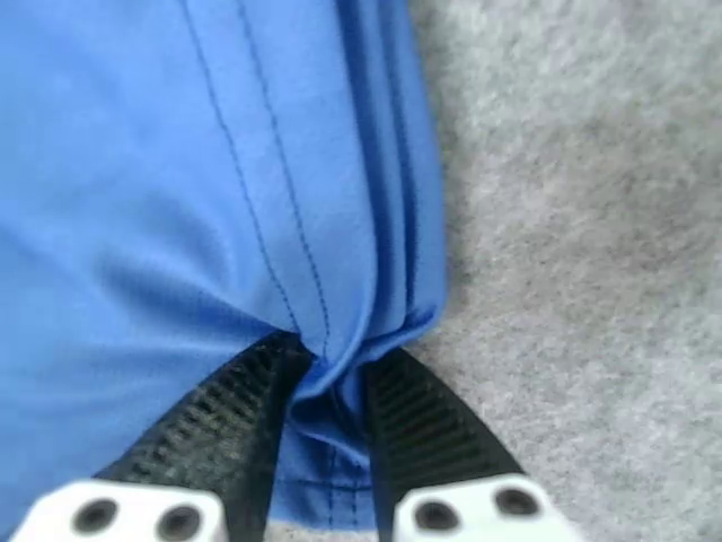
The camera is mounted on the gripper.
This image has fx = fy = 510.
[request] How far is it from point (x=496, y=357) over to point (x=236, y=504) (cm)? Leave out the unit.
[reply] 6
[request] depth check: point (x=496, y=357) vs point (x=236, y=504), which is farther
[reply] point (x=496, y=357)
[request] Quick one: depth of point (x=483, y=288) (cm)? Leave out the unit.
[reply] 10
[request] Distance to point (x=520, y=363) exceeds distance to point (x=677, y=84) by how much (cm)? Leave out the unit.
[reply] 3
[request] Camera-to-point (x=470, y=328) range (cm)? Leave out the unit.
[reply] 11
